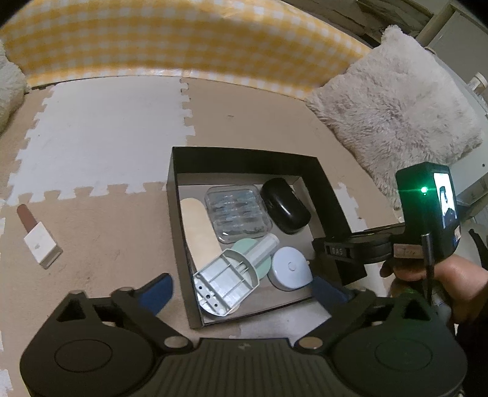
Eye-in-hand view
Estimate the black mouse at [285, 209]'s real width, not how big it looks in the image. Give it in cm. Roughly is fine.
4
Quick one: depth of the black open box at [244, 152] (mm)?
256
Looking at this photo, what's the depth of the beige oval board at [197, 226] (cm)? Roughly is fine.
25
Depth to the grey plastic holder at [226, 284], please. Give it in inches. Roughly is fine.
8
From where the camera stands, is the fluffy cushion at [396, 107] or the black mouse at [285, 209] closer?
black mouse
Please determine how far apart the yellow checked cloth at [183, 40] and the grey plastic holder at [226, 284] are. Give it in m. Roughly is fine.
0.42
